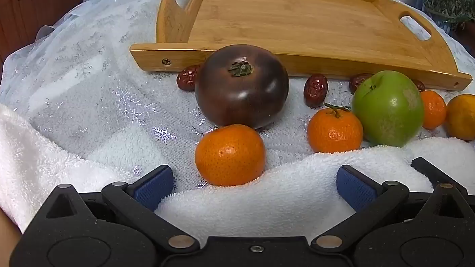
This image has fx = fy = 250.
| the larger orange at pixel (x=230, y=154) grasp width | 0.040 meters |
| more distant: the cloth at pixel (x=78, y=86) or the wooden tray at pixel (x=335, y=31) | the wooden tray |
